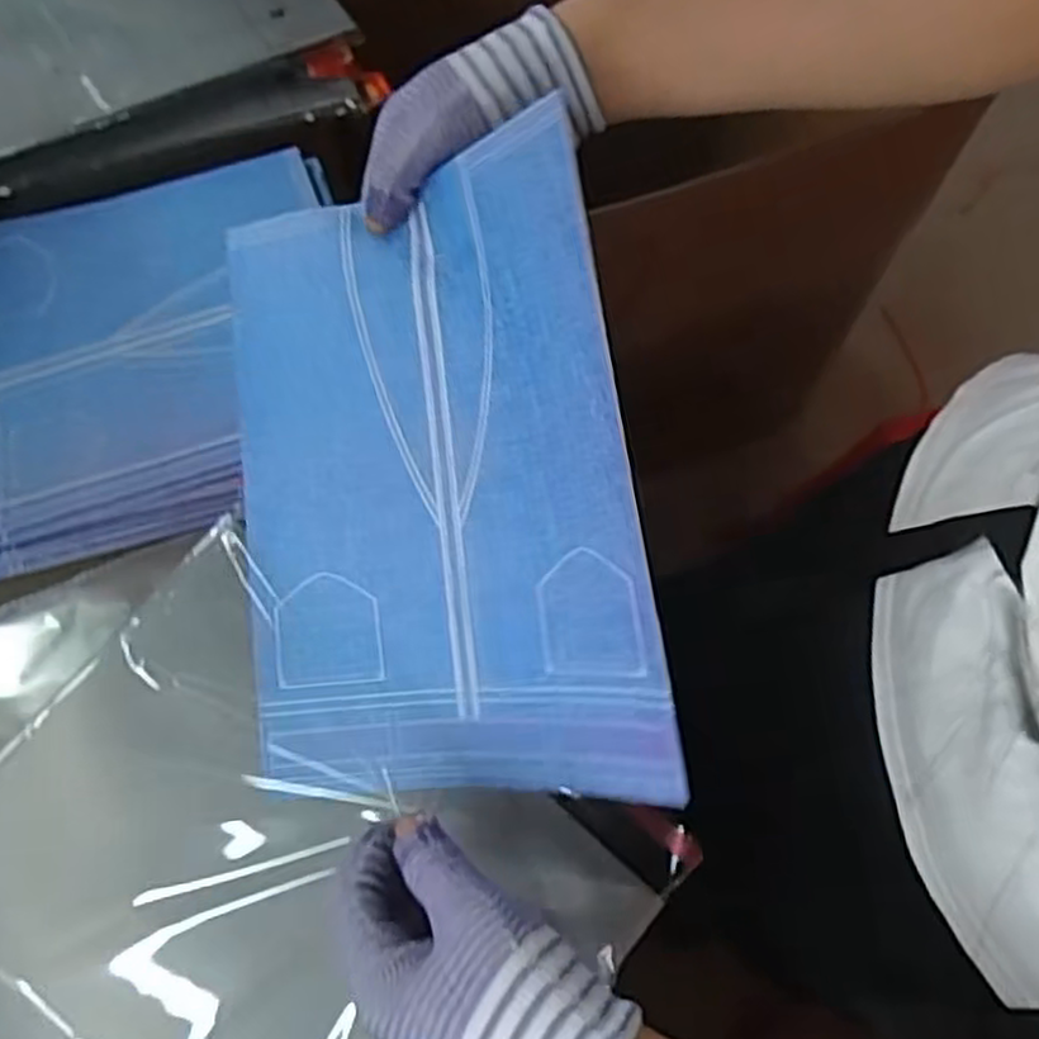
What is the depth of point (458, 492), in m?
0.379
